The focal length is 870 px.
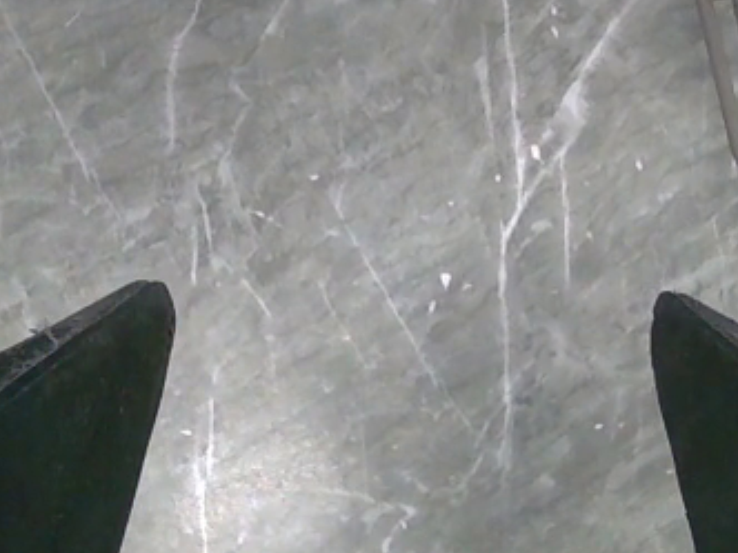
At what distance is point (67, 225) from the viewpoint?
351mm

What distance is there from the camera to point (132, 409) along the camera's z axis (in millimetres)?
138

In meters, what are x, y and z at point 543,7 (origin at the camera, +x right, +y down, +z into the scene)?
(0.074, -0.115, 0.359)

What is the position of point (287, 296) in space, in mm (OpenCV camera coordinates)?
(-33, 8, 369)

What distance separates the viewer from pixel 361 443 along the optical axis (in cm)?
38.7

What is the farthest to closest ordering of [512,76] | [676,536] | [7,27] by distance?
[676,536] > [512,76] > [7,27]

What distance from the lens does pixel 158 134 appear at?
34.8cm

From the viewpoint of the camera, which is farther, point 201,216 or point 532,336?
point 532,336

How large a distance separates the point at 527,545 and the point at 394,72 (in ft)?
0.736

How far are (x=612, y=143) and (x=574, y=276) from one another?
6.1cm

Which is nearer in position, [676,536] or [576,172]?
[576,172]

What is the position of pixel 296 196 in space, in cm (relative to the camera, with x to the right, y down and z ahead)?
(-2.9, -3.4, 36.1)

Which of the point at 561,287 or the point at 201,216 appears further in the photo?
the point at 561,287

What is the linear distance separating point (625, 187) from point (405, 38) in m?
0.119

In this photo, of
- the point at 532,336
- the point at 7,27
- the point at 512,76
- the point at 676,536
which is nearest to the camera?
the point at 7,27

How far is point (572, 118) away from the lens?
14.60 inches

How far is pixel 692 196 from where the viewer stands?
0.386 meters

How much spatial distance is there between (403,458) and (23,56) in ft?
0.751

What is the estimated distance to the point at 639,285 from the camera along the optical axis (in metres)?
0.391

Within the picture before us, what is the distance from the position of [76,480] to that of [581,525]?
0.336m

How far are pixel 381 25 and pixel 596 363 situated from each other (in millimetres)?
179

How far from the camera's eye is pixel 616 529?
16.35 inches

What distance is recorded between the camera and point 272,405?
14.89 inches
